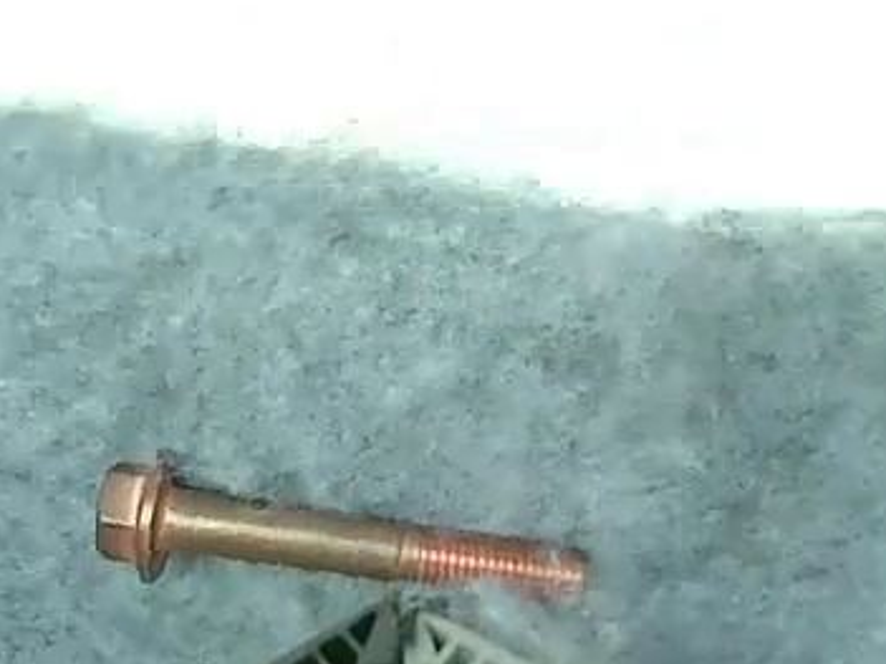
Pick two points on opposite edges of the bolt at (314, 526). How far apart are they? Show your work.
Real size ≈ 6.6 cm
Edge pixels: (96, 517), (524, 536)
Size in pixels = √((524 − 96)² + (536 − 517)²) = 428 px
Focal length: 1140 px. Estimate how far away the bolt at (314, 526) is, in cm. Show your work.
Depth = focal length × real size / size in pixels = 1140 × 6.6 / 428 = 17.6 cm
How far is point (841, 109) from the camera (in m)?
0.144
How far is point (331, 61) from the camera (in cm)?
14.6
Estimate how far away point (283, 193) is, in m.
0.154
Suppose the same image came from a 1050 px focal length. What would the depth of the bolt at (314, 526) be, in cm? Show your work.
Depth = focal length × real size / size in pixels = 1050 × 6.6 / 428 = 16.2 cm
